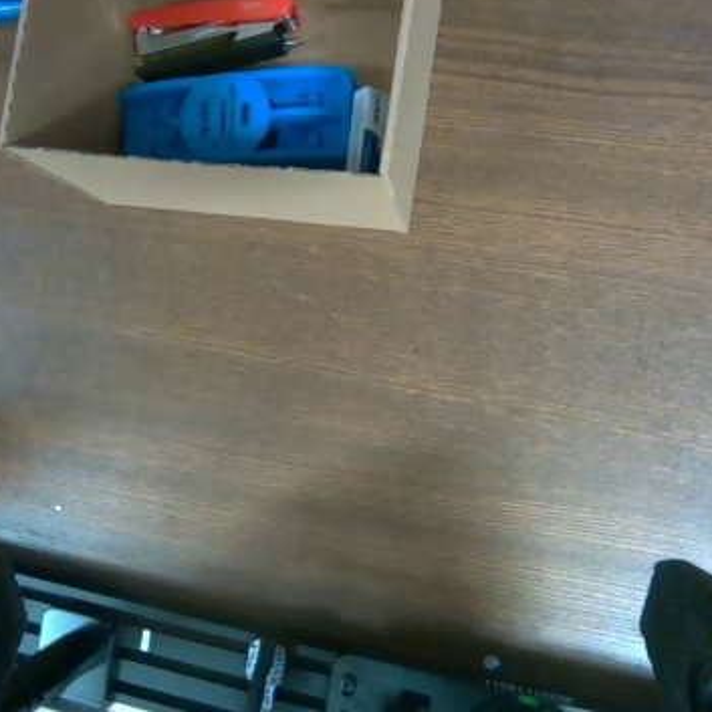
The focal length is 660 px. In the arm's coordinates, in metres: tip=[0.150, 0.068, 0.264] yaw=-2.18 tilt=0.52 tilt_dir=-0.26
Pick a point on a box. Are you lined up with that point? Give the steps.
Box: pixel (370, 25)
Where the gripper would land: (432, 436)
Offset right in the image ≈ -0.035 m
Offset up in the image ≈ 0.241 m
Image right, in the arm's axes = (cos(yaw), sin(yaw)) = (cos(-2.18), sin(-2.18)) = (-0.572, -0.820)
Image up, in the arm's axes = (-sin(yaw), cos(yaw)) = (0.820, -0.572)
Move = offset right × image right + offset up × image up = -0.035 × (-0.572, -0.820) + 0.241 × (0.820, -0.572) = (0.218, -0.109) m
Goal = tip + move = (0.150, 0.068) + (0.218, -0.109) = (0.368, -0.041) m
Distance to move = √(0.218² + (-0.109)²) = 0.244 m
Lined up (within 0.02 m)? 0.244 ≥ 0.02, so no
